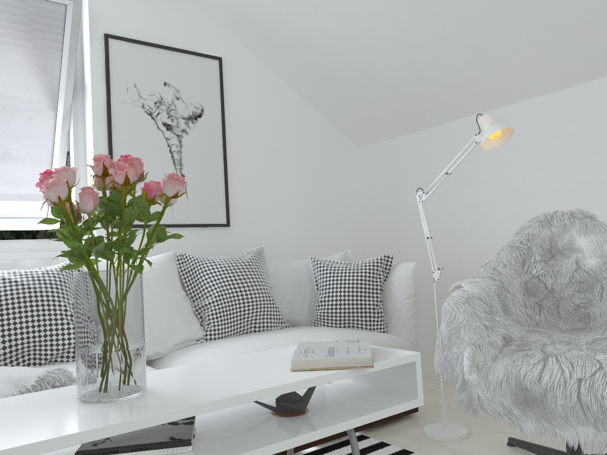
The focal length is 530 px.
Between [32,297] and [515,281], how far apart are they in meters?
1.96

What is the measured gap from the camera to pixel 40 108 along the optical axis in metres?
2.85

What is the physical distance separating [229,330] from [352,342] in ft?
3.36

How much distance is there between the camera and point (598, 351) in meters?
1.66

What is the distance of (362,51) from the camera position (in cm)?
306

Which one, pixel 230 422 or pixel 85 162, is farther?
pixel 85 162

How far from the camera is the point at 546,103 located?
282cm

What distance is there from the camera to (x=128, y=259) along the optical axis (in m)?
1.26

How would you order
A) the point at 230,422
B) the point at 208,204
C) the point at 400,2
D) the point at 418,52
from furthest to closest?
the point at 208,204, the point at 418,52, the point at 400,2, the point at 230,422

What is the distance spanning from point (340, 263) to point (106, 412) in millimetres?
1824

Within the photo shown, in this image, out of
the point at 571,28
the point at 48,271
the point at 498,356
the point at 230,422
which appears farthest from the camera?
the point at 571,28

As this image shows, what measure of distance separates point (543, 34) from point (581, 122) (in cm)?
50

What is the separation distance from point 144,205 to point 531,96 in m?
2.32

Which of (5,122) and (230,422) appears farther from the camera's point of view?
(5,122)

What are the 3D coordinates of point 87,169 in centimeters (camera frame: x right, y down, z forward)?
(-119, -32, 290)

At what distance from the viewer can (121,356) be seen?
124 centimetres

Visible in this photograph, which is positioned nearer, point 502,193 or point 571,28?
point 571,28

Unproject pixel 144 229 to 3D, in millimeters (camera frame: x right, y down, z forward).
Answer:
(-425, 6, 1405)

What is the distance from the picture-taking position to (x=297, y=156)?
363cm

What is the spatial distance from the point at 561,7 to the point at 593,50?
11.4 inches

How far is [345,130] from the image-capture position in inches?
151

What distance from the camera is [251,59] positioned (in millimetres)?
3459

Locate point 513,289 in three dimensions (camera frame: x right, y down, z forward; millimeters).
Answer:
(851, 251, 2129)
